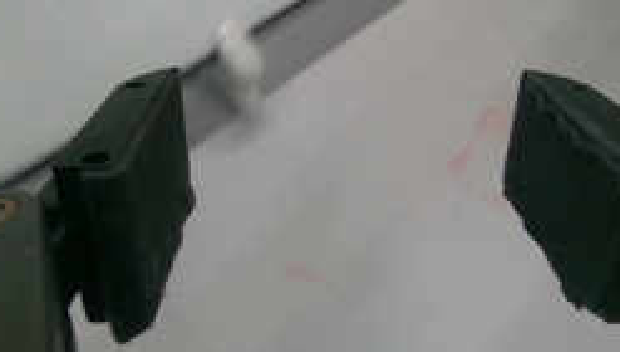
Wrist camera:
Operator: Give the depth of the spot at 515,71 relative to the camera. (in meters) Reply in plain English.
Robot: From where the picture was taken, the spot at 515,71 is about 0.25 meters away.
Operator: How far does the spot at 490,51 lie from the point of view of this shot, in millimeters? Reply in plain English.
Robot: Looking through the camera, the spot at 490,51 is about 256 millimeters away.
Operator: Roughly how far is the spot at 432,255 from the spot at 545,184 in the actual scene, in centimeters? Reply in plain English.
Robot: The spot at 545,184 lies at a distance from the spot at 432,255 of about 10 centimeters.
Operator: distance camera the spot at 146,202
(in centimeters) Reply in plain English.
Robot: The depth of the spot at 146,202 is 9 centimeters.
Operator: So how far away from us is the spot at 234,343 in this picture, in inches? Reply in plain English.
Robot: The spot at 234,343 is at a depth of 7 inches.
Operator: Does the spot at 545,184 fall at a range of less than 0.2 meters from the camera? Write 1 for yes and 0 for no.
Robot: 1
